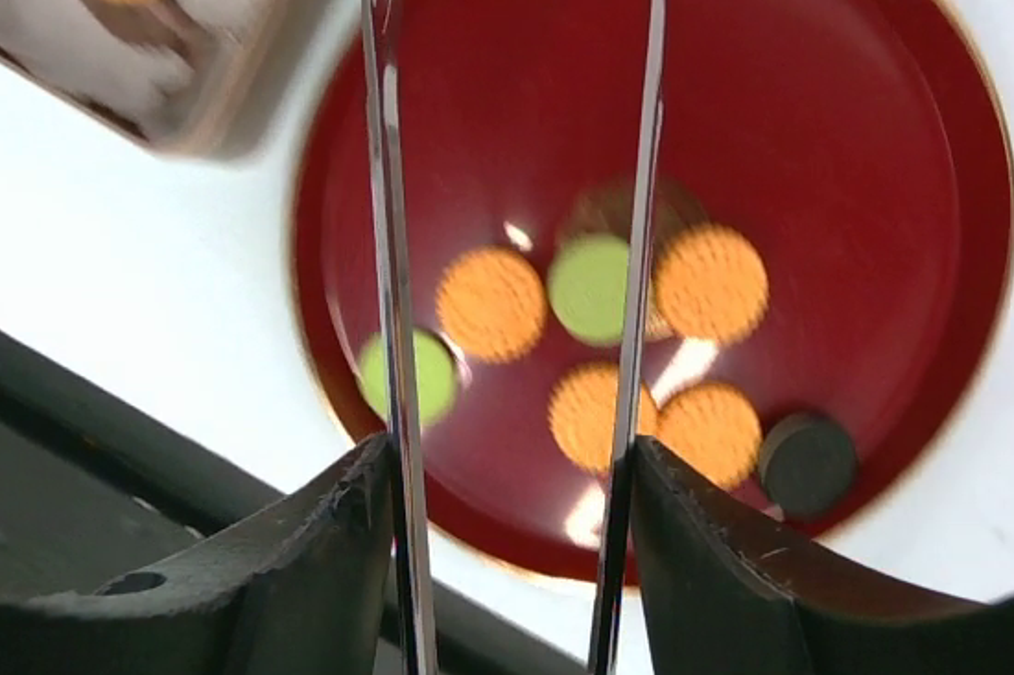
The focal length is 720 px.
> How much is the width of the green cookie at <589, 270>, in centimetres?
3.4 centimetres.
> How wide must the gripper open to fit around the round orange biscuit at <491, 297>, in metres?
0.050 metres.
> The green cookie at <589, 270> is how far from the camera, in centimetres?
31.3 centimetres.
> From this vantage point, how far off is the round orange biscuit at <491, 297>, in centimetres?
31.6 centimetres.
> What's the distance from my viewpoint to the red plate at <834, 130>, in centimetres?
30.4 centimetres.
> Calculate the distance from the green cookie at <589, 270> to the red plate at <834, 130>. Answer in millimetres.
120 millimetres.
